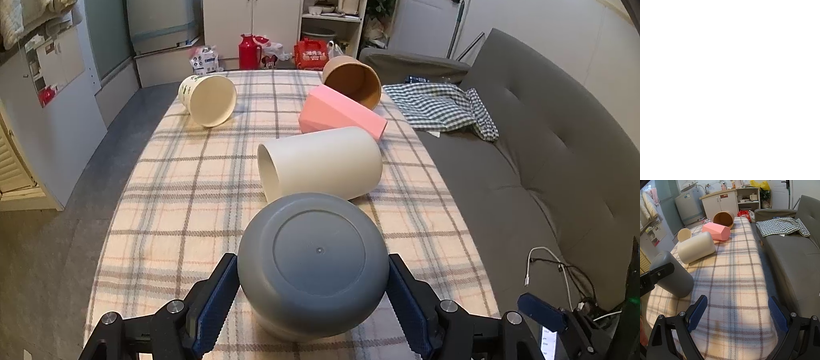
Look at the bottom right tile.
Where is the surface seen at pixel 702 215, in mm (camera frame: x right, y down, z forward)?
(-647, -1232, 1573)

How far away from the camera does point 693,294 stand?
0.179 m

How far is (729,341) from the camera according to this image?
10.5cm

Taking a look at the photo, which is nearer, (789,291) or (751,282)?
(751,282)

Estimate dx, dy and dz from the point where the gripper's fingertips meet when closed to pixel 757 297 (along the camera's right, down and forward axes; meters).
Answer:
(0.036, 0.010, 0.018)

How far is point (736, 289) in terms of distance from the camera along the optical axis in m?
0.166

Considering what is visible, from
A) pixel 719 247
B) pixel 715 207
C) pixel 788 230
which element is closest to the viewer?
pixel 719 247

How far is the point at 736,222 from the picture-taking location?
0.387 metres

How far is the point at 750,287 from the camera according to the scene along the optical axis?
0.160 meters

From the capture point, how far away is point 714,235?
268mm

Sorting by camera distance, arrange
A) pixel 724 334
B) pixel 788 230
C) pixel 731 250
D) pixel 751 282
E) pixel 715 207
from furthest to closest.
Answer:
pixel 715 207 → pixel 788 230 → pixel 731 250 → pixel 751 282 → pixel 724 334

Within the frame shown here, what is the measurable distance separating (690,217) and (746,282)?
2007 mm

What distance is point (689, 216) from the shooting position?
1462 millimetres

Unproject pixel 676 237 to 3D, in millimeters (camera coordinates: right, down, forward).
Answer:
(-1118, -658, 1397)

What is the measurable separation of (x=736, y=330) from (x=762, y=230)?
753mm

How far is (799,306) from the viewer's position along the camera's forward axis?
0.256m

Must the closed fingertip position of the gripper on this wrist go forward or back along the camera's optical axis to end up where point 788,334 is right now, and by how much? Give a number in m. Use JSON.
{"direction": "back", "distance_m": 0.089}

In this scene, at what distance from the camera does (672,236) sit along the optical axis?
4.234 feet

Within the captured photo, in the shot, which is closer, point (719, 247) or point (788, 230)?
point (719, 247)

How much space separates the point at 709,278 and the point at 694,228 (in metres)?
0.440

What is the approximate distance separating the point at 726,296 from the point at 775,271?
0.470m

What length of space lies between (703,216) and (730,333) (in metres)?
2.101

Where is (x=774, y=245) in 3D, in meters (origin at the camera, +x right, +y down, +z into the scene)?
(0.312, -0.181, 0.531)

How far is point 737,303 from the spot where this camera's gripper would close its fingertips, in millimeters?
28

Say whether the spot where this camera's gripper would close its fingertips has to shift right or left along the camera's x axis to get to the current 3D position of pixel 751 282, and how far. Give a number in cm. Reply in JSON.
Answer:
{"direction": "right", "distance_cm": 3.1}

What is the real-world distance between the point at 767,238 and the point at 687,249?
61.2 cm

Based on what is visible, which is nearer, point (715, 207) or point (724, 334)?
point (724, 334)
